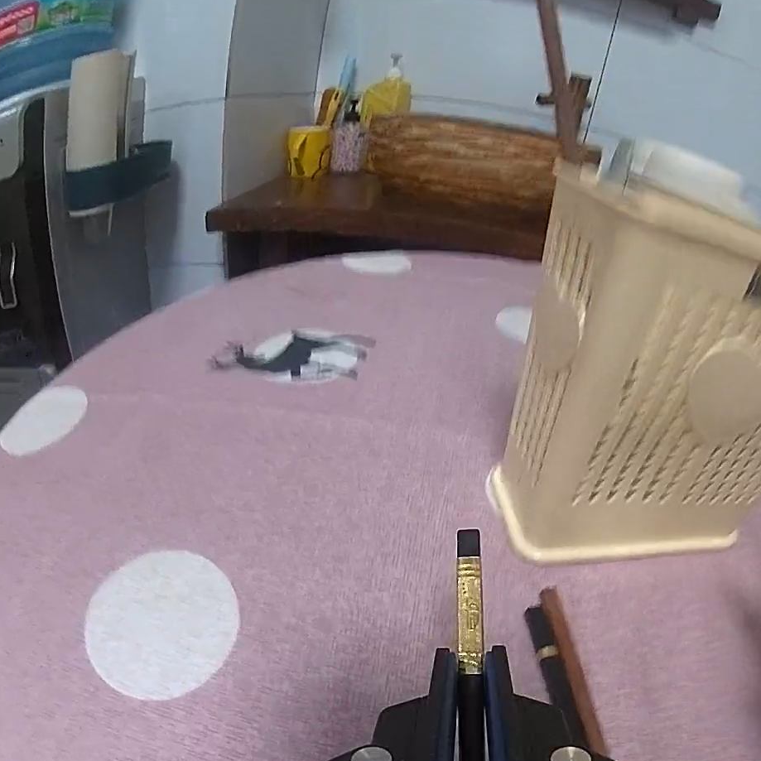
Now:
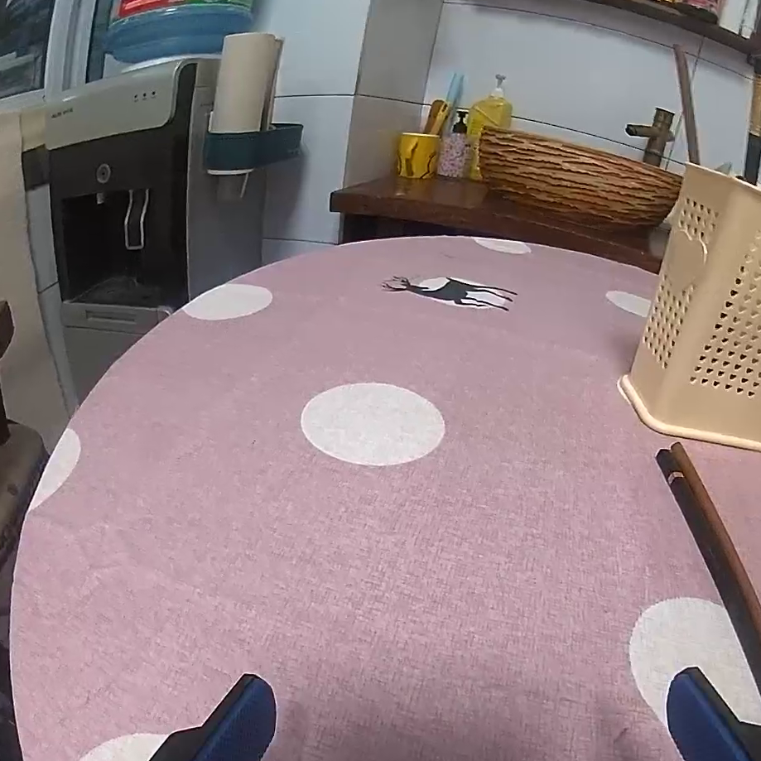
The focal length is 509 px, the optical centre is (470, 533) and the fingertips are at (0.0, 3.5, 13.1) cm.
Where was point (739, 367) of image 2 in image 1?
[645, 470]
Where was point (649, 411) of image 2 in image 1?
[522, 531]
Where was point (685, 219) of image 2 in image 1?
[556, 263]
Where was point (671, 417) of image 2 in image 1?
[553, 539]
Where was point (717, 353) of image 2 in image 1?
[610, 460]
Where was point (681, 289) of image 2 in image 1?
[552, 371]
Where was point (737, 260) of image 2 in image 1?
[634, 334]
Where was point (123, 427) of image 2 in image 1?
out of view
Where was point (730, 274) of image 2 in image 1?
[623, 356]
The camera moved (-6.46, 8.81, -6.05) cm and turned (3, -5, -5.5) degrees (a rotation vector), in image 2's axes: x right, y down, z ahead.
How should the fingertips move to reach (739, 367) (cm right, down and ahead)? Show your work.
Same point in image 1: (645, 470)
Lens distortion: too large to triangulate
Estimated depth ≈ 25.3 cm
Right of the camera ≈ 15.5 cm
Down from the camera ≈ -9.6 cm
Offset = (right, down, depth) - fingertips = (15.5, -9.6, 25.3) - (0.0, 3.5, 13.1) = (15.5, -13.1, 12.2) cm
Between the fingers? no
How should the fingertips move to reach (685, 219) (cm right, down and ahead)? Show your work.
Same point in image 1: (556, 263)
Lens distortion: too large to triangulate
Estimated depth ≈ 22.6 cm
Right of the camera ≈ 12.0 cm
Down from the camera ≈ -17.6 cm
Offset = (right, down, depth) - fingertips = (12.0, -17.6, 22.6) - (0.0, 3.5, 13.1) = (12.0, -21.1, 9.5) cm
Between the fingers? no
